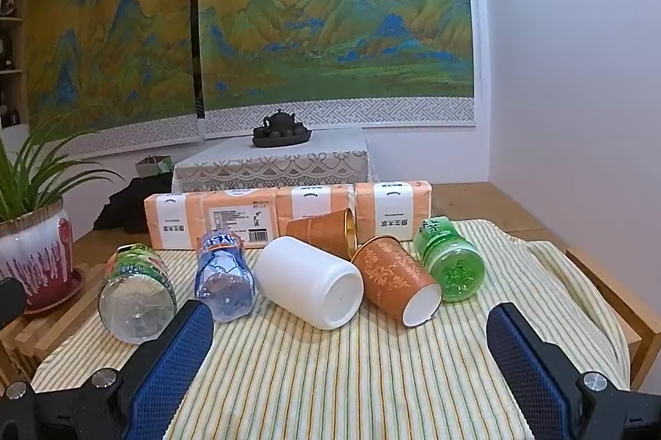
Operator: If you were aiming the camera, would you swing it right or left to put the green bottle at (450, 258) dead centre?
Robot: Right.
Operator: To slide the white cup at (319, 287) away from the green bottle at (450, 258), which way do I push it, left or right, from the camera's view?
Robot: Left.
